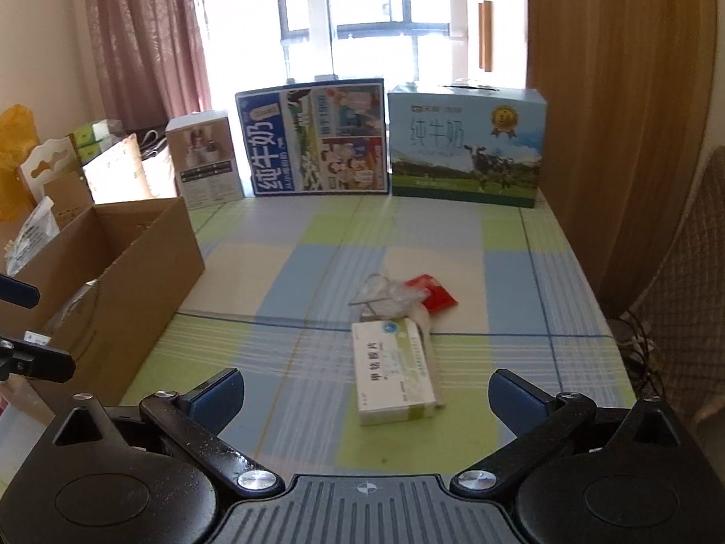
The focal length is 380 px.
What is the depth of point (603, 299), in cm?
91.7
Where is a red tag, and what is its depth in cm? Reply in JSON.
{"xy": [435, 294], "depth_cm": 45.6}
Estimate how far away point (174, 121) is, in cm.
64.6
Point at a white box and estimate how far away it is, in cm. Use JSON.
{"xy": [395, 371], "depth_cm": 36.0}
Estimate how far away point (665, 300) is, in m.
0.701
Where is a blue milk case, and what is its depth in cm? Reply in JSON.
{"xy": [315, 140], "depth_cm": 64.9}
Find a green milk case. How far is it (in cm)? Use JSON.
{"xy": [468, 145], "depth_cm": 59.9}
